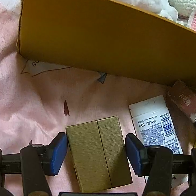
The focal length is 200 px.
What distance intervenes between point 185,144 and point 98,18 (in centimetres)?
18.6

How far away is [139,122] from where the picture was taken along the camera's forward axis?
0.211 metres

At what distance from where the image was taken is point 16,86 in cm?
16.0

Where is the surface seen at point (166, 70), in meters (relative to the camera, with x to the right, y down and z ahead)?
(0.071, -0.028, 0.199)

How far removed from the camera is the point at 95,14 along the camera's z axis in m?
0.118

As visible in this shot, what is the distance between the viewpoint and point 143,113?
20.9 cm

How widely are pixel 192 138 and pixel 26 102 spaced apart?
0.199 metres

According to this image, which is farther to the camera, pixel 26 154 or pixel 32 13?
pixel 32 13

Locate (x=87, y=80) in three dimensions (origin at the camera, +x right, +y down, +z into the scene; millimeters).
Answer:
(-11, -19, 211)

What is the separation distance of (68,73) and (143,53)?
0.080 metres

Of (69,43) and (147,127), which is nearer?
(69,43)

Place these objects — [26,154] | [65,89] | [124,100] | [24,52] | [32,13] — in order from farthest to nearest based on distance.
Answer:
[124,100]
[65,89]
[24,52]
[32,13]
[26,154]

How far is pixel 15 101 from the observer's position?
0.530 feet

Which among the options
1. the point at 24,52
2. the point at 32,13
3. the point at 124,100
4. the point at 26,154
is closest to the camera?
the point at 26,154

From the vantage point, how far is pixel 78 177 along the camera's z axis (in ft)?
0.472

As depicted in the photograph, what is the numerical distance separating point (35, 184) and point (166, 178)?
0.051m

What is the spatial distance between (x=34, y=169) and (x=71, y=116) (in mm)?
119

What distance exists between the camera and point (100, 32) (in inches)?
5.44

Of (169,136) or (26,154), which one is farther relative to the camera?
(169,136)

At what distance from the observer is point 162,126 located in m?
0.208

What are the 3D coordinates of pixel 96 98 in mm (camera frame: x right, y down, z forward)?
(-2, 0, 213)

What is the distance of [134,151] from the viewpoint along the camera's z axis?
0.115m

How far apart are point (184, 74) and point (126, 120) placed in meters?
0.082
